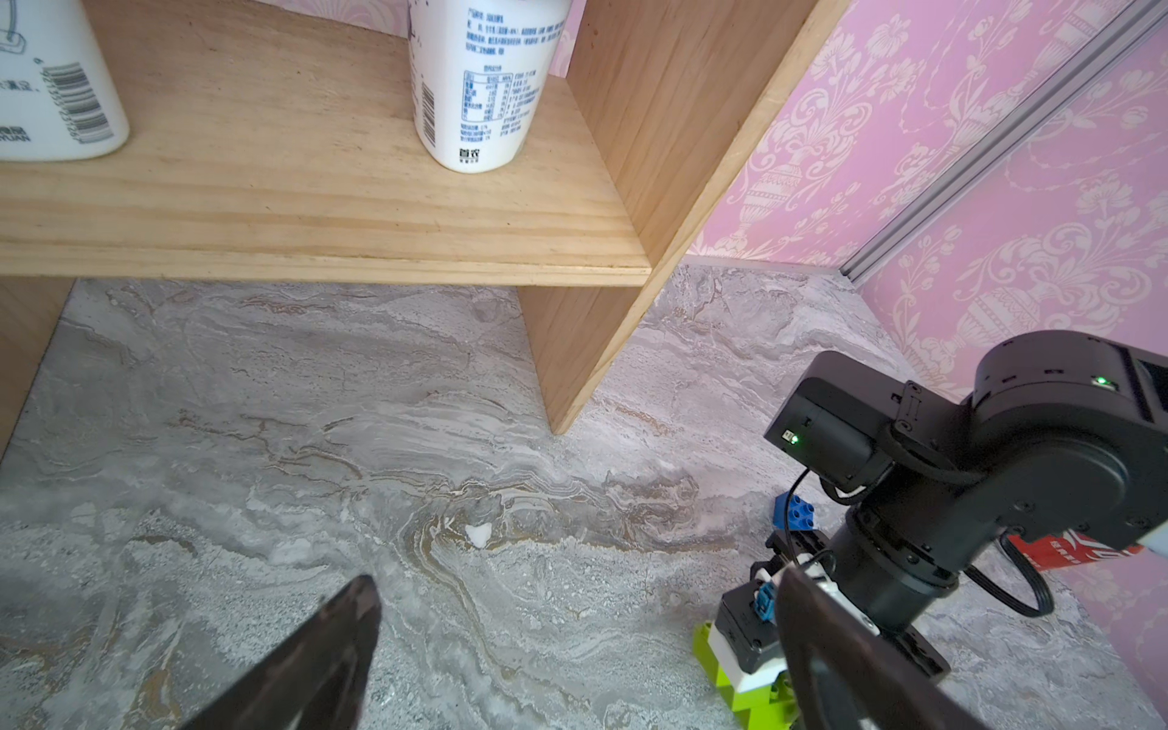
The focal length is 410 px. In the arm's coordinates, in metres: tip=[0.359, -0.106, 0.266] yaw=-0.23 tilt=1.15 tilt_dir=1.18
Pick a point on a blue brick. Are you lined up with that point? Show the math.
Blue brick: at (800, 510)
Where the gripper would land if lowered vertically: (458, 658)
Error right in the image: about 0.326 m
Error up in the image: about 0.121 m
Image right, in the arm's axes = (cos(yaw), sin(yaw)) = (cos(-0.23), sin(-0.23)) = (0.974, -0.228)
Image up, in the arm's axes = (-sin(yaw), cos(yaw)) = (0.228, 0.974)
Move = error right * image right + error up * image up = 0.326 * (0.974, -0.228) + 0.121 * (0.228, 0.974) = (0.345, 0.044) m
Goal = tip + move = (0.359, -0.106) + (0.345, 0.044) = (0.704, -0.062) m
Distance to move = sqrt(0.345^2 + 0.044^2) = 0.348 m
Lined up (within 0.02 m)? 0.348 >= 0.02, so no
